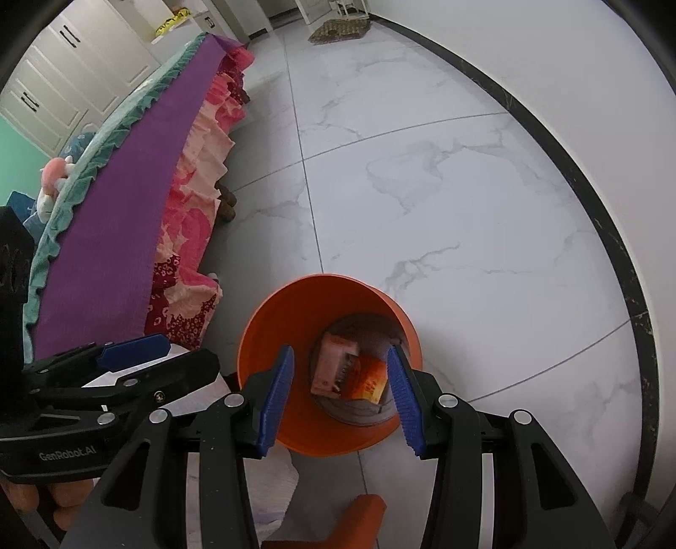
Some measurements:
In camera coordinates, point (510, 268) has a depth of 0.51 m.
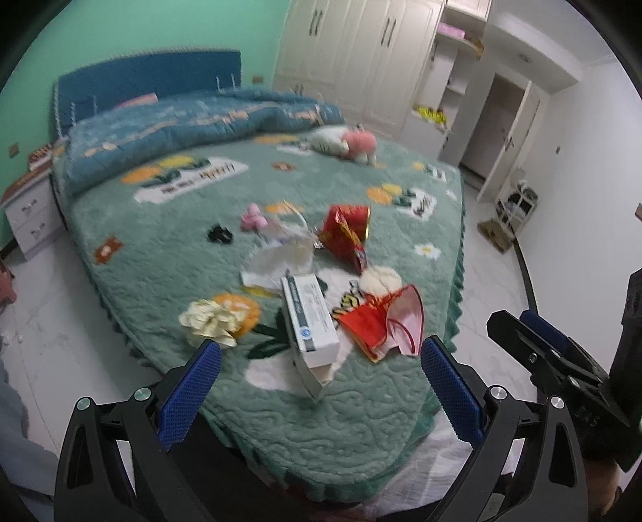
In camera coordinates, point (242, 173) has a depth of 0.65 m.
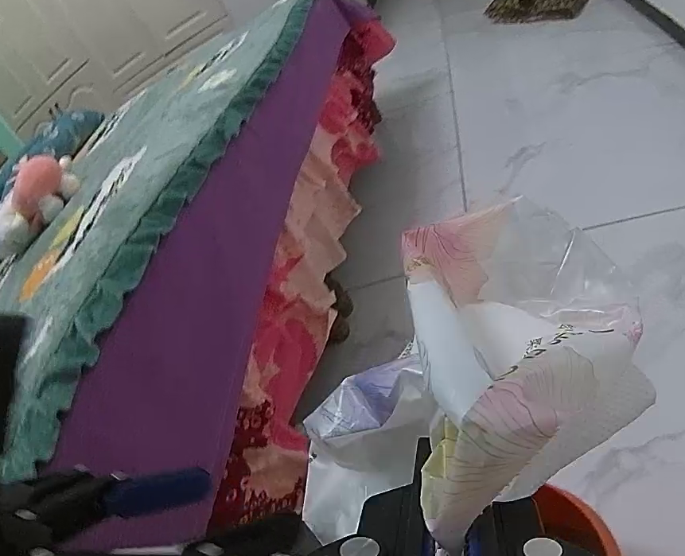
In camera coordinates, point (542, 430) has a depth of 0.08 m.
